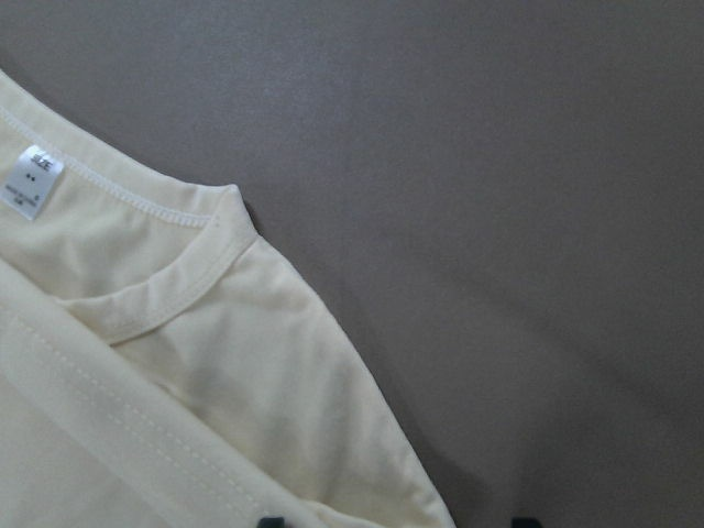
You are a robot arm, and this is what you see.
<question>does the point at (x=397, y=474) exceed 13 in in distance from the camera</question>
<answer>no</answer>
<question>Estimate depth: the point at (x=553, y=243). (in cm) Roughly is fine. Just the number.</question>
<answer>16</answer>
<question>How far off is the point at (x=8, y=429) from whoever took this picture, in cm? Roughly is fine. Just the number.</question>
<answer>18</answer>
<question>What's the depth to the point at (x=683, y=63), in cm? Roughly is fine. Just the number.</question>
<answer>17</answer>
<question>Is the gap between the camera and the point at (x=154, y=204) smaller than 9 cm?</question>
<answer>no</answer>
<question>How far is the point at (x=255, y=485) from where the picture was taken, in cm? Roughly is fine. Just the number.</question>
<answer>15</answer>
